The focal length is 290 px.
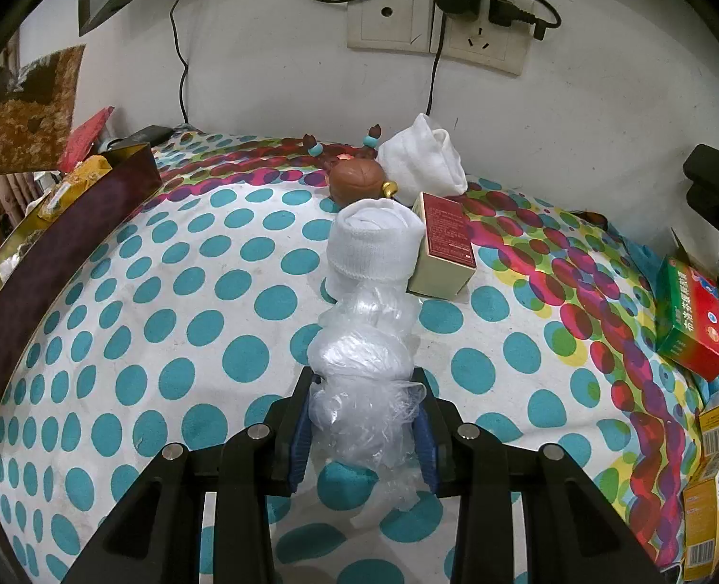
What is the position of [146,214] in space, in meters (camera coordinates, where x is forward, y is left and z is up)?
(0.225, 0.208, 0.077)

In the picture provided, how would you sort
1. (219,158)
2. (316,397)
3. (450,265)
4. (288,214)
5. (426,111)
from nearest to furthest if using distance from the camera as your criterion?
1. (316,397)
2. (450,265)
3. (288,214)
4. (426,111)
5. (219,158)

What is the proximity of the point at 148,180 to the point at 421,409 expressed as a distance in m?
0.33

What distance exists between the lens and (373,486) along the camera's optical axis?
9.7 cm

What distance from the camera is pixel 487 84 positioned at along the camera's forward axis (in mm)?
201

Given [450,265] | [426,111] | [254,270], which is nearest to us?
[450,265]

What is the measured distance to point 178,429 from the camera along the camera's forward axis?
0.352 ft

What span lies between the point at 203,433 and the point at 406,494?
0.09 meters

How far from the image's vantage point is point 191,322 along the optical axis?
5.81 inches

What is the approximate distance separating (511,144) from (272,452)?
0.996ft

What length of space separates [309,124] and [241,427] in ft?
1.08

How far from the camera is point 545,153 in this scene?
22.0cm

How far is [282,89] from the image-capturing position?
28.6 cm

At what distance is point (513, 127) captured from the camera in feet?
0.72

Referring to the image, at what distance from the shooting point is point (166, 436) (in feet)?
0.34

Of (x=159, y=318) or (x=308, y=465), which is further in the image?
(x=159, y=318)

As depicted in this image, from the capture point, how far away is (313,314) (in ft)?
0.50

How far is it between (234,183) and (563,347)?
29.5 cm

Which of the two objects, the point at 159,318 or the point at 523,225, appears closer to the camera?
the point at 159,318

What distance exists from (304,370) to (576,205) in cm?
30.4

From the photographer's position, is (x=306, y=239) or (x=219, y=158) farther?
(x=219, y=158)

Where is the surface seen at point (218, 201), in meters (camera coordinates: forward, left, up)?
(0.230, 0.124, 0.081)

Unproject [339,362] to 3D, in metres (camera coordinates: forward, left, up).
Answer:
(0.106, 0.007, -0.026)
